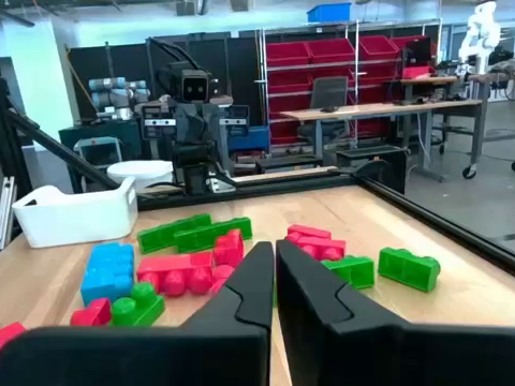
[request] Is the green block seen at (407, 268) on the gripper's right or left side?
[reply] Right
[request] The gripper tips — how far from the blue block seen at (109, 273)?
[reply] 379 mm
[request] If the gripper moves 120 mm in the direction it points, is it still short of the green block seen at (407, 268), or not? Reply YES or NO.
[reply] YES
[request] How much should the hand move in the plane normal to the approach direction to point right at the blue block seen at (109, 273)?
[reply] Left by 173 mm and down by 191 mm
